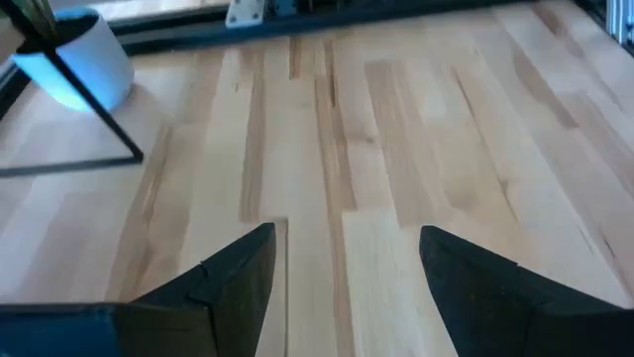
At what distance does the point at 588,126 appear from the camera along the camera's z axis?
0.286 m

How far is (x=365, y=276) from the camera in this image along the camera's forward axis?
0.230m

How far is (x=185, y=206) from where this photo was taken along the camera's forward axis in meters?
0.283

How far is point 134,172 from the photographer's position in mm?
315

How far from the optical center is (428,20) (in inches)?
16.17

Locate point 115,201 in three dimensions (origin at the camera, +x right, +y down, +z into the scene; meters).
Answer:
(-0.190, 0.019, 0.296)

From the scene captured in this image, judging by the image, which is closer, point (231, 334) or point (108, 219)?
point (231, 334)

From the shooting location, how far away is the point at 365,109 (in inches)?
12.98

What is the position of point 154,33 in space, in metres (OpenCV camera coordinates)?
(-0.227, -0.203, 0.435)

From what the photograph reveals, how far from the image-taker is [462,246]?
0.283 ft

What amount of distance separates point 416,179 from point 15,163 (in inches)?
16.36

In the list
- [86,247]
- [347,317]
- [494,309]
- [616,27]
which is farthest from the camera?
[616,27]

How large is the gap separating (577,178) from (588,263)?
75 millimetres

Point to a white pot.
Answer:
[80,68]

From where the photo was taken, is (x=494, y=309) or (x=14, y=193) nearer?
(x=494, y=309)

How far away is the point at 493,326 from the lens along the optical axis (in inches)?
2.70

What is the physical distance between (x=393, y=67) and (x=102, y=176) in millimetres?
328

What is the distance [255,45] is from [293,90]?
0.375 feet
